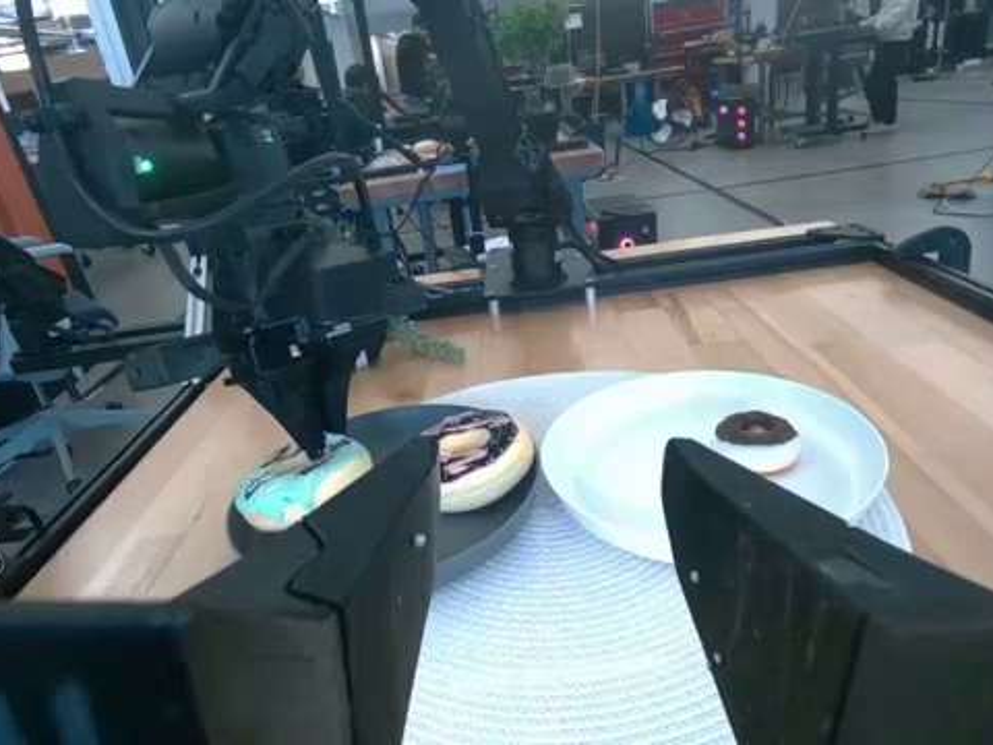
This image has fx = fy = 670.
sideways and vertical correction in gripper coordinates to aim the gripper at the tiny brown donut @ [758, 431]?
right: 6.0 in, down: 4.7 in
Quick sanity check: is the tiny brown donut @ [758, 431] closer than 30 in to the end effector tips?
yes
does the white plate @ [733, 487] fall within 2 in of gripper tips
yes
